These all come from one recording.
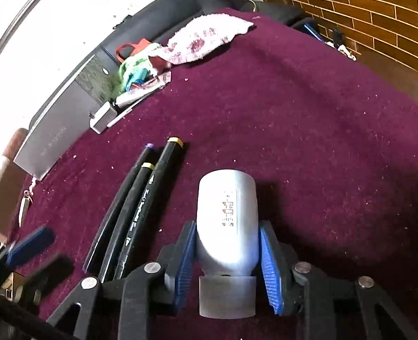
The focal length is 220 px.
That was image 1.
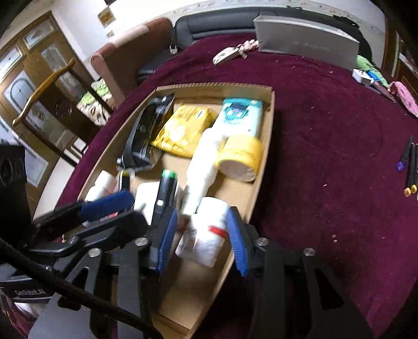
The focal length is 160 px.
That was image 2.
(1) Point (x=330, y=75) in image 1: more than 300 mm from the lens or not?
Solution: Nope
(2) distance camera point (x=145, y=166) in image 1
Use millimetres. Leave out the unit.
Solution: 192
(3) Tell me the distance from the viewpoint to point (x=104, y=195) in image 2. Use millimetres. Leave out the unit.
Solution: 179
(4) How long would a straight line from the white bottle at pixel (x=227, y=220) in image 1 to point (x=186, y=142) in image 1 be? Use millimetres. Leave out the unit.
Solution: 117
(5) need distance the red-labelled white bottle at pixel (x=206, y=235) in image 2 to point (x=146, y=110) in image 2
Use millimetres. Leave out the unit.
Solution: 170
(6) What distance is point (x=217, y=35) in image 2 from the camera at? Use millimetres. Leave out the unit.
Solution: 993
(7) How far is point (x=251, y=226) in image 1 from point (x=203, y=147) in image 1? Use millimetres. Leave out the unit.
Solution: 100
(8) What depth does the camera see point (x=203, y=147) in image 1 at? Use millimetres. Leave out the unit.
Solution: 187
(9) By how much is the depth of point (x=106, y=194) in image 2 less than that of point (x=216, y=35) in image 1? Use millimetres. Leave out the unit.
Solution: 92
